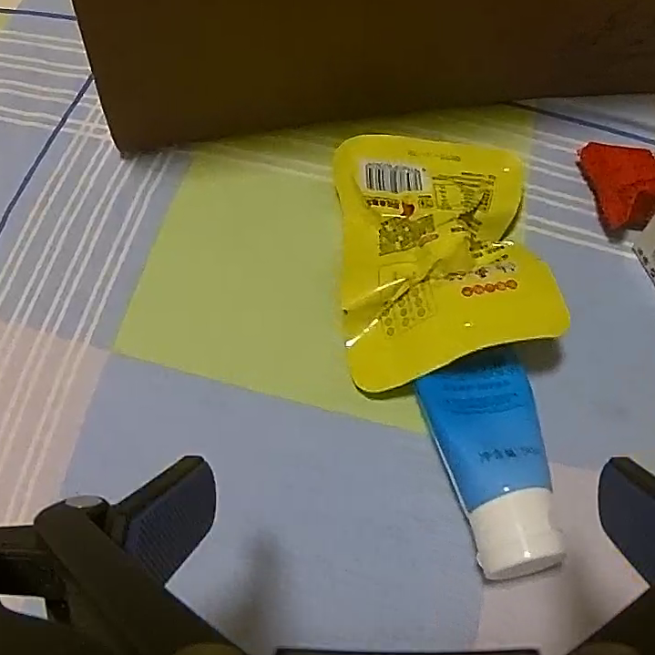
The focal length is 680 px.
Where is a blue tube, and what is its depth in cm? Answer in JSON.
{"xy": [498, 452], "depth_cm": 21.6}
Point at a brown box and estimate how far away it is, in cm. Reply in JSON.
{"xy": [424, 25], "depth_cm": 25.9}
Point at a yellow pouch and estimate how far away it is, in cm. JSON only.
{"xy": [439, 257], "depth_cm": 25.0}
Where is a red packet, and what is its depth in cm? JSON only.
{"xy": [634, 178], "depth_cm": 28.5}
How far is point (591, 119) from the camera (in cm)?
32.8
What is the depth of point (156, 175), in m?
0.277
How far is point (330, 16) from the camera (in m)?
0.243
